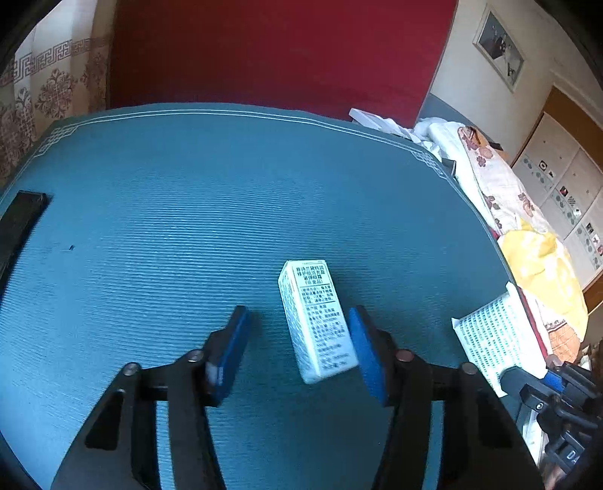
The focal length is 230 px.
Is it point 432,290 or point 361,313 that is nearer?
point 361,313

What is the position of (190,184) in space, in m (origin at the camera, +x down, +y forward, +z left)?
(-0.057, 0.170, 0.087)

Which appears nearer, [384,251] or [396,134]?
[384,251]

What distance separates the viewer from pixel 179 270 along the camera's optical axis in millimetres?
126

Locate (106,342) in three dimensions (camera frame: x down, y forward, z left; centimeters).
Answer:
(4.9, 8.8, 10.4)

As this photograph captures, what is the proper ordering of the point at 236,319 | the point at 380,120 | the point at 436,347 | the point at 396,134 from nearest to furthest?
1. the point at 236,319
2. the point at 436,347
3. the point at 396,134
4. the point at 380,120

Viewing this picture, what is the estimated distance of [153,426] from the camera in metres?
0.047

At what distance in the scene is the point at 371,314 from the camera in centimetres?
14.6

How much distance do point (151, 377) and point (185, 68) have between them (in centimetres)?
103.1

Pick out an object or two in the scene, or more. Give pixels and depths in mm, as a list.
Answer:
- small white carton (316, 320): 105 mm
- teal table mat (188, 211): 153 mm

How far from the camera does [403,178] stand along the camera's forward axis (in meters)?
0.282

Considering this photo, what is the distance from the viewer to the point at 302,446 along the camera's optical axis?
8.9cm

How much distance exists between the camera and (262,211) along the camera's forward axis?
17.3 cm

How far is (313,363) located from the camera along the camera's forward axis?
0.311 feet

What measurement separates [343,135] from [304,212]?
198 millimetres

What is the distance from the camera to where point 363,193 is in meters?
0.226

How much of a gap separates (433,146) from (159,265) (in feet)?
3.182

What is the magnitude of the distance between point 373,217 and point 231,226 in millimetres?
129
